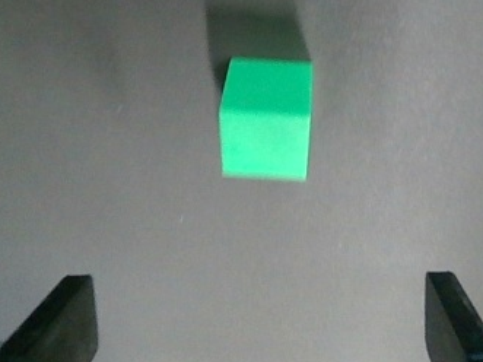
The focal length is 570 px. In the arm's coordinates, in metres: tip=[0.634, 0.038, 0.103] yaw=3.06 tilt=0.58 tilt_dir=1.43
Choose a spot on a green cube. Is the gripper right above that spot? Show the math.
Green cube: at (266, 111)
Spot straight below the gripper: (276, 136)
Error right in the image ≈ -0.004 m
Error up in the image ≈ 0.012 m
Image right, in the arm's axes = (cos(yaw), sin(yaw)) = (cos(3.06), sin(3.06)) = (-0.997, 0.082)
Image up, in the arm's axes = (-sin(yaw), cos(yaw)) = (-0.082, -0.997)
Move = error right × image right + error up × image up = -0.004 × (-0.997, 0.082) + 0.012 × (-0.082, -0.997) = (0.003, -0.012) m
New position = tip + move = (0.634, 0.038) + (0.003, -0.012) = (0.637, 0.026) m
Distance to move = √(0.003² + (-0.012)²) = 0.012 m
Lined up (within 0.02 m)? 0.012 < 0.02, so yes
